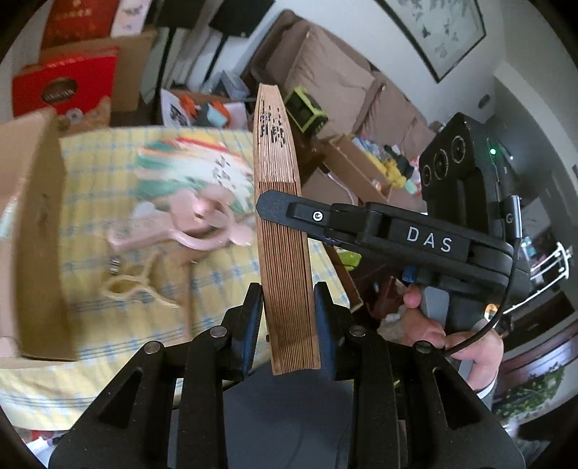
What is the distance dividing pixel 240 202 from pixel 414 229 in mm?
285

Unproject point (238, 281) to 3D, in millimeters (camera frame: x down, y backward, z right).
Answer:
(61, -269, -59)

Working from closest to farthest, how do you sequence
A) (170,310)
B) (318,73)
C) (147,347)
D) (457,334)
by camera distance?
1. (147,347)
2. (457,334)
3. (170,310)
4. (318,73)

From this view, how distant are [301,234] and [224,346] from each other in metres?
0.081

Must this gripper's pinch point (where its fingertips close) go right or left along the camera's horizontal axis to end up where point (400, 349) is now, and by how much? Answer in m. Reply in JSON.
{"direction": "right", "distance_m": 0.046}

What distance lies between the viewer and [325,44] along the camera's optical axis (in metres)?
0.703

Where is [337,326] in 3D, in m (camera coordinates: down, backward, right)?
(0.039, -0.085, 0.021)

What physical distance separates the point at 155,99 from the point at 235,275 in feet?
2.884

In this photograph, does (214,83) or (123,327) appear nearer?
(123,327)

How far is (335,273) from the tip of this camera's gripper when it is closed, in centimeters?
24.9

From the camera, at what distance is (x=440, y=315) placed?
0.112 m

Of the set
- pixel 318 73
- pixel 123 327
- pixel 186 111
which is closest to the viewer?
pixel 123 327

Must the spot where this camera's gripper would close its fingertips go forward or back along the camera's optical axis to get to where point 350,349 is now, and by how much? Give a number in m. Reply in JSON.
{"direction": "back", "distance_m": 0.056}

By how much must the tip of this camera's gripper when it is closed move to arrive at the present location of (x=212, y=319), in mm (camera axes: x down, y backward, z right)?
(61, -96, -82)

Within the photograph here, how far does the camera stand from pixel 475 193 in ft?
0.309

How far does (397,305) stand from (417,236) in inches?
50.26

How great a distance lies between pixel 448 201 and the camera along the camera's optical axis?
0.403ft

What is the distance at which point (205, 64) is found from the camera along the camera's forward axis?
788 mm

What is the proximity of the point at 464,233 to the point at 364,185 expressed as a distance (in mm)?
875

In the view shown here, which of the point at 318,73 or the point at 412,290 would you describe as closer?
the point at 412,290

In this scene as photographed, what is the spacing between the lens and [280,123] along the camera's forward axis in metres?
0.138

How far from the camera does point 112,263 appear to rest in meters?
0.191

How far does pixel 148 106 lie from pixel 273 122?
737mm

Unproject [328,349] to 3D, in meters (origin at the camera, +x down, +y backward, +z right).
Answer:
(0.045, -0.077, 0.016)

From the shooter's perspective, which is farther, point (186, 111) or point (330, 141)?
point (330, 141)

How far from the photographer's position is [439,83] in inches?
54.54

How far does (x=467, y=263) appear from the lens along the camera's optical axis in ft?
0.230
